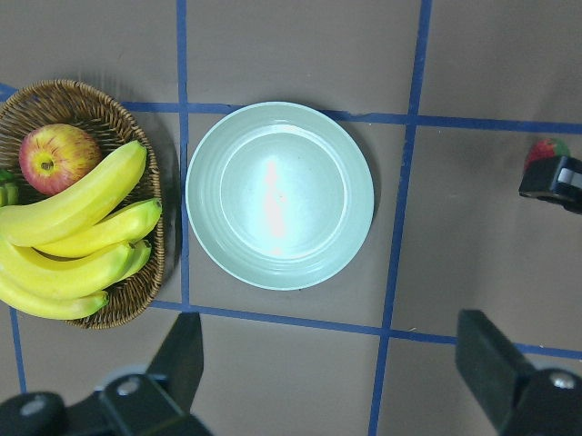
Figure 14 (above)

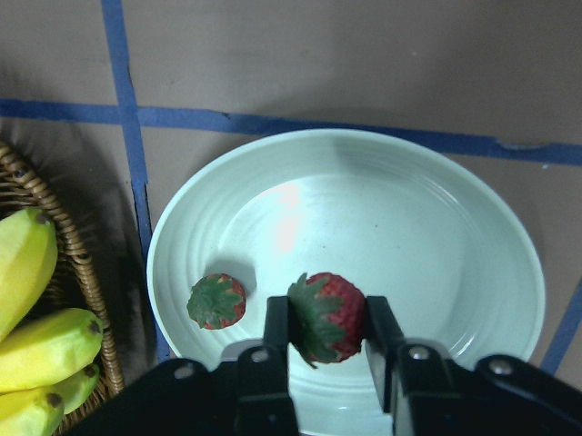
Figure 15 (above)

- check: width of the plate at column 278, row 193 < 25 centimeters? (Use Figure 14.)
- Yes.
